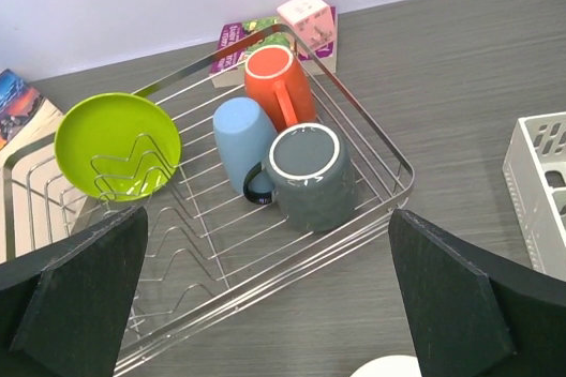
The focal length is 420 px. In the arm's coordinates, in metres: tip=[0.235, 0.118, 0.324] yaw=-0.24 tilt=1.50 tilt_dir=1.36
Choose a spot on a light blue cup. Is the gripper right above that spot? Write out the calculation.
Light blue cup: pixel (244, 132)
Going straight down, the gripper lands at: (361, 362)
Gap right in the picture ≈ -0.084 m
Gap up in the picture ≈ 0.207 m
Picture right, in the arm's axes = (cos(yaw), sin(yaw)) = (cos(-0.24), sin(-0.24)) = (0.971, -0.238)
Picture up, in the arm's axes = (-sin(yaw), cos(yaw)) = (0.238, 0.971)
Move = gap right · picture right + gap up · picture up = -0.084 · (0.971, -0.238) + 0.207 · (0.238, 0.971) = (-0.032, 0.221) m
Target = tip + move = (0.235, 0.118) + (-0.032, 0.221) = (0.203, 0.339) m
Distance to move = √((-0.032)² + 0.221²) = 0.223 m
Lined up (within 0.02 m)? 0.223 ≥ 0.02, so no
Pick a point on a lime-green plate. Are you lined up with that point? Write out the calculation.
Lime-green plate: pixel (118, 146)
Going straight down, the gripper lands at: (361, 362)
Gap right in the picture ≈ -0.269 m
Gap up in the picture ≈ 0.256 m
Picture right, in the arm's axes = (cos(yaw), sin(yaw)) = (cos(-0.24), sin(-0.24)) = (0.971, -0.238)
Picture up, in the arm's axes = (-sin(yaw), cos(yaw)) = (0.238, 0.971)
Move = gap right · picture right + gap up · picture up = -0.269 · (0.971, -0.238) + 0.256 · (0.238, 0.971) = (-0.200, 0.313) m
Target = tip + move = (0.235, 0.118) + (-0.200, 0.313) = (0.035, 0.431) m
Distance to move = √((-0.200)² + 0.313²) = 0.371 m
Lined up (within 0.02 m)? 0.371 ≥ 0.02, so no
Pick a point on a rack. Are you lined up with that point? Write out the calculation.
Rack: pixel (221, 253)
Going straight down, the gripper lands at: (361, 362)
Gap right in the picture ≈ -0.159 m
Gap up in the picture ≈ 0.140 m
Picture right, in the arm's axes = (cos(yaw), sin(yaw)) = (cos(-0.24), sin(-0.24)) = (0.971, -0.238)
Picture up, in the arm's axes = (-sin(yaw), cos(yaw)) = (0.238, 0.971)
Move = gap right · picture right + gap up · picture up = -0.159 · (0.971, -0.238) + 0.140 · (0.238, 0.971) = (-0.121, 0.174) m
Target = tip + move = (0.235, 0.118) + (-0.121, 0.174) = (0.114, 0.292) m
Distance to move = √((-0.121)² + 0.174²) = 0.212 m
Lined up (within 0.02 m)? 0.212 ≥ 0.02, so no
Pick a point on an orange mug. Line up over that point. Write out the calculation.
Orange mug: pixel (276, 79)
Going straight down, the gripper lands at: (361, 362)
Gap right in the picture ≈ -0.052 m
Gap up in the picture ≈ 0.277 m
Picture right, in the arm's axes = (cos(yaw), sin(yaw)) = (cos(-0.24), sin(-0.24)) = (0.971, -0.238)
Picture up, in the arm's axes = (-sin(yaw), cos(yaw)) = (0.238, 0.971)
Move = gap right · picture right + gap up · picture up = -0.052 · (0.971, -0.238) + 0.277 · (0.238, 0.971) = (0.015, 0.281) m
Target = tip + move = (0.235, 0.118) + (0.015, 0.281) = (0.250, 0.399) m
Distance to move = √(0.015² + 0.281²) = 0.281 m
Already lined up (within 0.02 m)? 0.281 ≥ 0.02, so no
